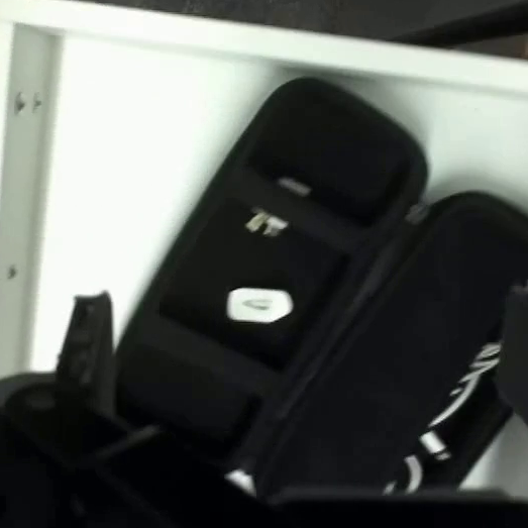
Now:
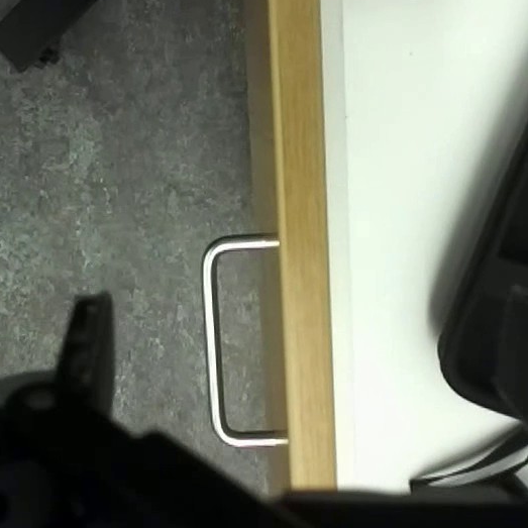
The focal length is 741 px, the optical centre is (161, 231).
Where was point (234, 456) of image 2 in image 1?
hidden
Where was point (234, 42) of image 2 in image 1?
hidden
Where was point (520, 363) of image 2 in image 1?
on the gripper
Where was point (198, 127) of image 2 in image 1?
hidden
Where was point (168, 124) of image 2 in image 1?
hidden
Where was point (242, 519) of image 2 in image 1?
on the gripper
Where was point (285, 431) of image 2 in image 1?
out of view
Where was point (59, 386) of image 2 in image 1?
on the gripper
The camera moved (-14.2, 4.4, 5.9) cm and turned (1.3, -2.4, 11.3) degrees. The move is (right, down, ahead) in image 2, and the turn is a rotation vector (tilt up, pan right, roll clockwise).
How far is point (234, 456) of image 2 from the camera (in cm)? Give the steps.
Match in image 1: hidden, so can't triangulate
Depth ~ 121.6 cm
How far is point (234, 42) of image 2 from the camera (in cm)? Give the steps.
Match in image 1: hidden, so can't triangulate
Depth ~ 110.0 cm
